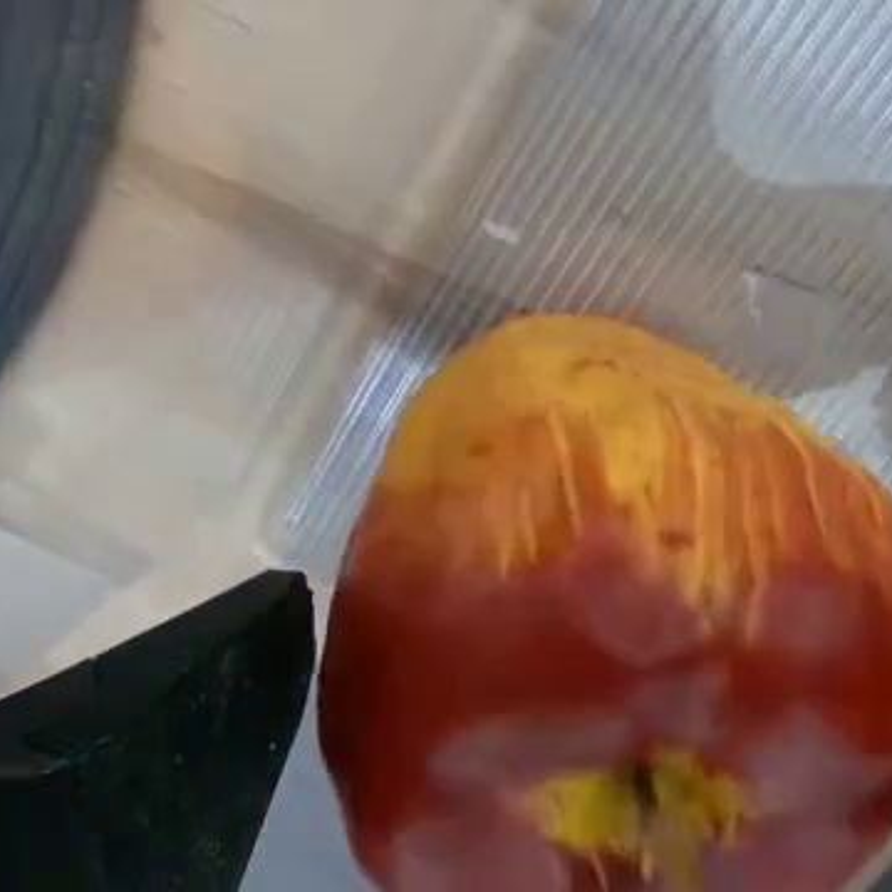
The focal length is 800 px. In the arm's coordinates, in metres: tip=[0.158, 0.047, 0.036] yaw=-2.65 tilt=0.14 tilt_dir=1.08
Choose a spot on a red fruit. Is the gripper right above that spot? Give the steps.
Red fruit: pixel (618, 571)
Spot straight below the gripper: (614, 585)
Error right in the image ~ 0.001 m
Error up in the image ~ 0.020 m
Image right, in the arm's axes = (cos(yaw), sin(yaw)) = (cos(-2.65), sin(-2.65)) = (-0.882, -0.472)
Image up, in the arm's axes = (-sin(yaw), cos(yaw)) = (0.472, -0.882)
Move = error right * image right + error up * image up = 0.001 * (-0.882, -0.472) + 0.020 * (0.472, -0.882) = (0.009, -0.018) m
Goal = tip + move = (0.158, 0.047) + (0.009, -0.018) = (0.167, 0.029) m
Distance to move = sqrt(0.009**2 + (-0.018)**2) = 0.02012 m
Lined up (within 0.02 m)? 0.02012 >= 0.02, so no
